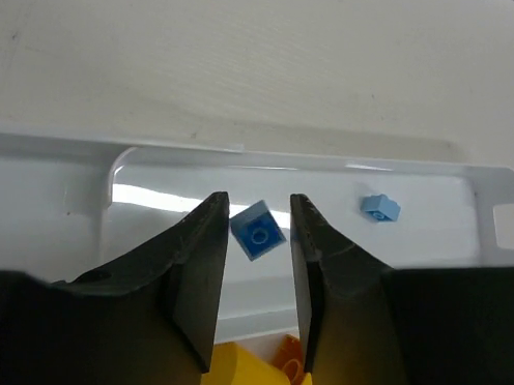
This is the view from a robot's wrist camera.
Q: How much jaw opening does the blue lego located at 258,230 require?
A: roughly 0.016 meters
